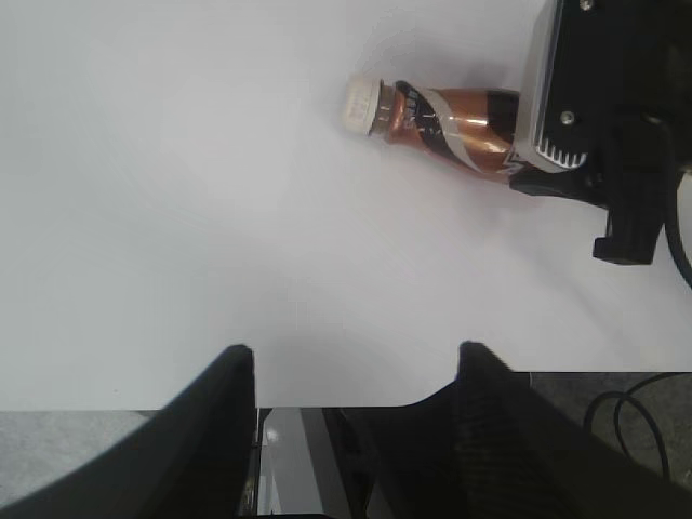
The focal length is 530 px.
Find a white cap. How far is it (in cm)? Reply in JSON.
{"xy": [359, 112], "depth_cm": 30.6}
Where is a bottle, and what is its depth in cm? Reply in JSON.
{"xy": [460, 127], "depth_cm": 30.5}
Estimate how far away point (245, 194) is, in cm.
33.3
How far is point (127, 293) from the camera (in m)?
0.33
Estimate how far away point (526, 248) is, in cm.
36.9
